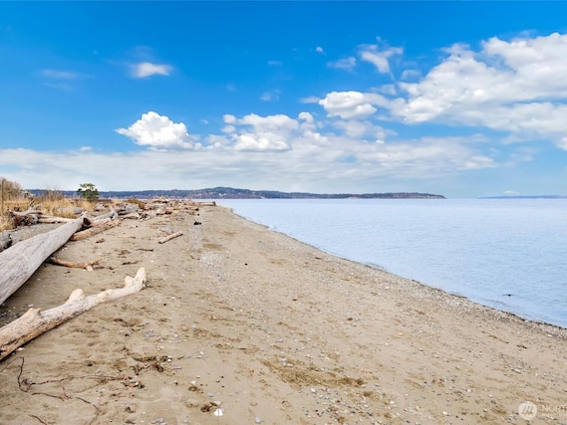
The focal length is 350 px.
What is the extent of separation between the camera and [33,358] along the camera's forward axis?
4.43 meters

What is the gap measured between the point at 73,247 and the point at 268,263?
6.71 m

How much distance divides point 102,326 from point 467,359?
6.49 m

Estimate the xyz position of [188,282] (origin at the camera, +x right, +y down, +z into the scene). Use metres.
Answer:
(-2.49, 1.84, 9.28)

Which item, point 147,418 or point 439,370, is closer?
point 147,418

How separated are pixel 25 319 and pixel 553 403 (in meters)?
7.89

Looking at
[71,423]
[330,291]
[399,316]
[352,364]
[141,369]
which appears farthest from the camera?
[330,291]

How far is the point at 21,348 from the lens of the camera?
15.1ft

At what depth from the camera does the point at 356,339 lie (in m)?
6.87

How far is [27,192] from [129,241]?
19.6 m

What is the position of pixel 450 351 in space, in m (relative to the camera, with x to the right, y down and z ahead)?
(3.30, 2.76, 6.85)

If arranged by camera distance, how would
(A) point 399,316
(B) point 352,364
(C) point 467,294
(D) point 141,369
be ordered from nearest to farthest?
1. (D) point 141,369
2. (B) point 352,364
3. (A) point 399,316
4. (C) point 467,294

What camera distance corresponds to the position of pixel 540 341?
819 centimetres

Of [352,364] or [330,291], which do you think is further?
[330,291]

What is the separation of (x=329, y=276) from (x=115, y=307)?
8.03 metres

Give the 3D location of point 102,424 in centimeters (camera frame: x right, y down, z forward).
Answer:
(-175, 206, 343)

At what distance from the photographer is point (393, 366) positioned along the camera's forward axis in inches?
230

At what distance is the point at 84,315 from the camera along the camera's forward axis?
5943 mm

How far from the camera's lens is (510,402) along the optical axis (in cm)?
516

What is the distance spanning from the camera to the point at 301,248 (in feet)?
68.2

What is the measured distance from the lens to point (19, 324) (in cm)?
478

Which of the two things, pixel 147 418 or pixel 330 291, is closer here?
pixel 147 418

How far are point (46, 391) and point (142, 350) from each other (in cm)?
130
